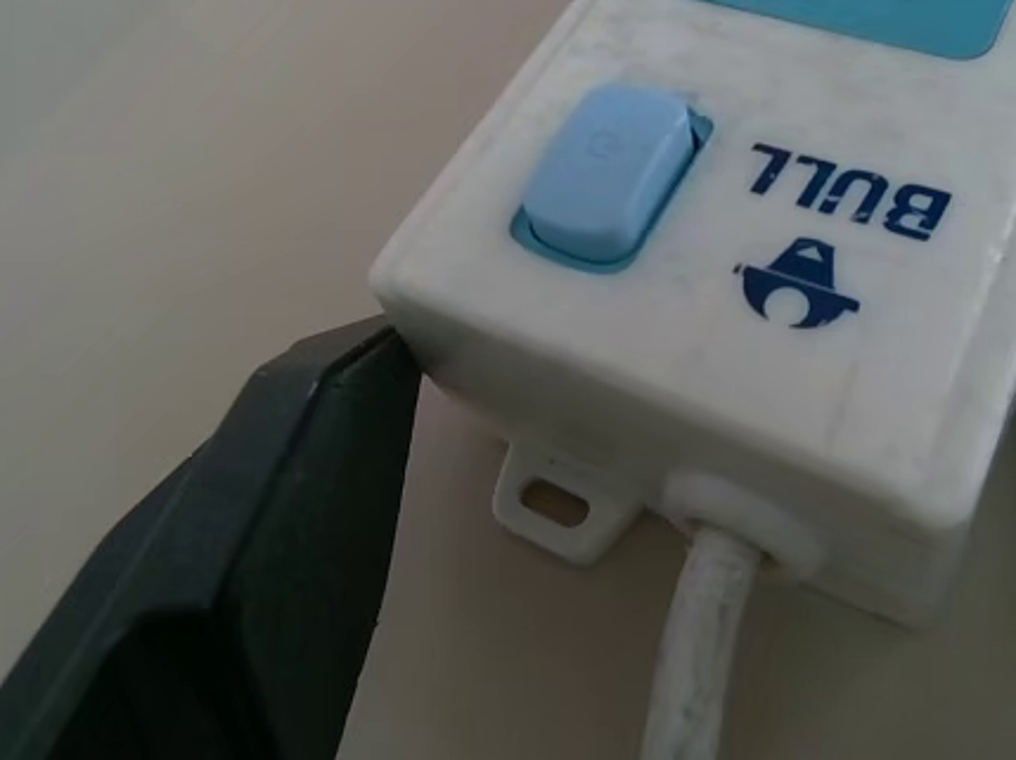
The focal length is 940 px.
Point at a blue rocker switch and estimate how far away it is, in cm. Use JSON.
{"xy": [602, 171], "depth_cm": 8.2}
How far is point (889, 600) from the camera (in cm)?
8.4
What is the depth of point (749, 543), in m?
0.081
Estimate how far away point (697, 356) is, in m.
0.073
